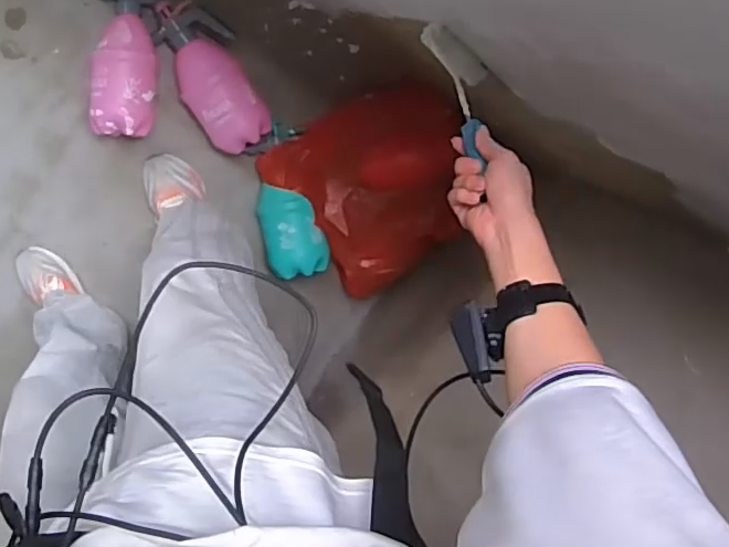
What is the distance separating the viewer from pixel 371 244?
1.401m

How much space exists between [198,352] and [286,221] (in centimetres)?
66.6

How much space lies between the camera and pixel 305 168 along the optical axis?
133.9 centimetres

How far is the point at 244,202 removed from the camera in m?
1.345

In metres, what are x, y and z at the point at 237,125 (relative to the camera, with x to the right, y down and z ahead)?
(-0.232, -0.268, 1.201)

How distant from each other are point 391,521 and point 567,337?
0.658ft

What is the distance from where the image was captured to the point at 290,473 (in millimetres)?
533

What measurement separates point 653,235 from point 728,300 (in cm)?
16.2

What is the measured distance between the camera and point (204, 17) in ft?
3.738

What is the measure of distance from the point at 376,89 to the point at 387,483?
98.4 centimetres

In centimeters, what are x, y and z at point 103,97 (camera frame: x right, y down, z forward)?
(-46.6, -30.6, 111.7)

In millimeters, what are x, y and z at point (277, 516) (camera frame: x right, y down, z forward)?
(-60, 187, 490)

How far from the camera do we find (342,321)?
5.143 ft

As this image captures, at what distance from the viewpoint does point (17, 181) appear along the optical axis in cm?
125.4

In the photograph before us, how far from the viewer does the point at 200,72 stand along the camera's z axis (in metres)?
1.170

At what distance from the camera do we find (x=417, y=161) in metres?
1.375

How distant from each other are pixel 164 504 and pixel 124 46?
2.943ft

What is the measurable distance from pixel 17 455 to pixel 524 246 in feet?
2.458
